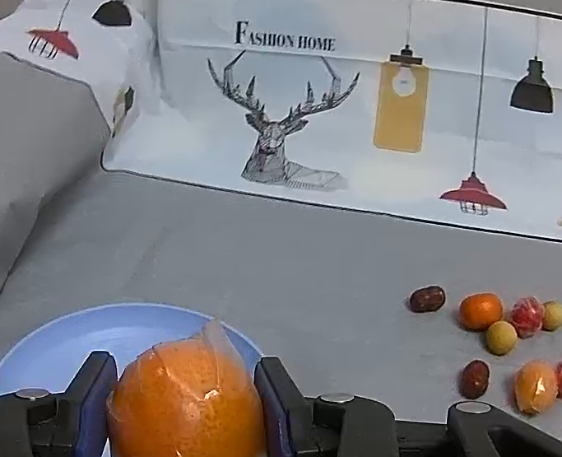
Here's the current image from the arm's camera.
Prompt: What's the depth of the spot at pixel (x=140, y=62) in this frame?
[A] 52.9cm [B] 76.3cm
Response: [B] 76.3cm

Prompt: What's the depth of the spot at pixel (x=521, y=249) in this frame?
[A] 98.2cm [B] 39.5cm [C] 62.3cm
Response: [C] 62.3cm

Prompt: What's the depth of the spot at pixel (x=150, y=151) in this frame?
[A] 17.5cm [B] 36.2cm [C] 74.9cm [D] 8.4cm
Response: [C] 74.9cm

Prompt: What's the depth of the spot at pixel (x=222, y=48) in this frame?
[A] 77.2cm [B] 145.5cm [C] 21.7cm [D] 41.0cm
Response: [A] 77.2cm

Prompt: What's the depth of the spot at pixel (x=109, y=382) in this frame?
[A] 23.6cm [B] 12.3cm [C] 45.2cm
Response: [B] 12.3cm

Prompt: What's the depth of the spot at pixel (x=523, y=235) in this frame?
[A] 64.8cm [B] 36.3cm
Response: [A] 64.8cm

